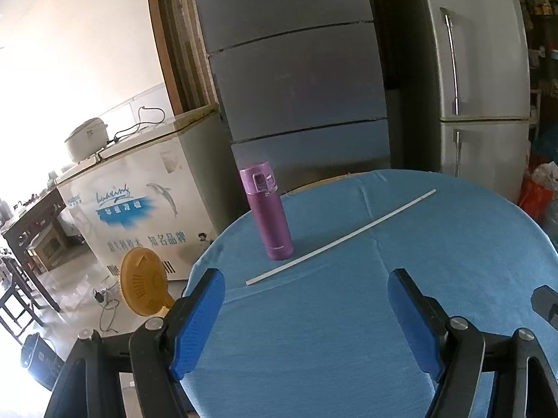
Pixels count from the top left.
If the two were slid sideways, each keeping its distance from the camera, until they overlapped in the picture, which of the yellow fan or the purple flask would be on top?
the purple flask
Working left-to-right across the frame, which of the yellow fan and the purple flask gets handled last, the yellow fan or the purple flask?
the purple flask
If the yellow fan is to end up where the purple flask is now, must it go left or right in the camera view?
right
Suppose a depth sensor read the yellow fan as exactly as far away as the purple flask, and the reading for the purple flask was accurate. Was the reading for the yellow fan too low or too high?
too low
